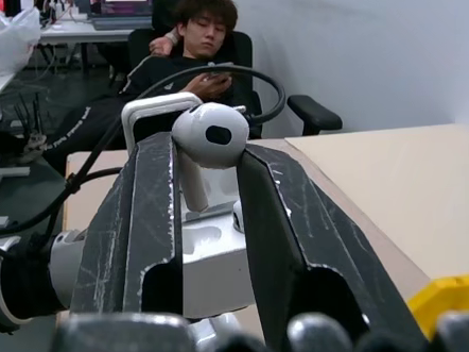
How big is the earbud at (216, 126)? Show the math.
Real size ≈ 1.5 cm
Edge pixels: (194, 160), (230, 106)
Size in the image = √((230 − 194)² + (160 − 106)²) = 65 px
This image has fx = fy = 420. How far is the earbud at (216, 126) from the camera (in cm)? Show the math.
Distance from the camera = focal length × real size / size in the image = 420 × 1.5 / 65 = 9.7 cm
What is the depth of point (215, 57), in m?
1.520
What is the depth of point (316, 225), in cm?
6.6
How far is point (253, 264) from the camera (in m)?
0.086
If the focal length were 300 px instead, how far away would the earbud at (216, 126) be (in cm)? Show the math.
Distance from the camera = focal length × real size / size in the image = 300 × 1.5 / 65 = 6.9 cm
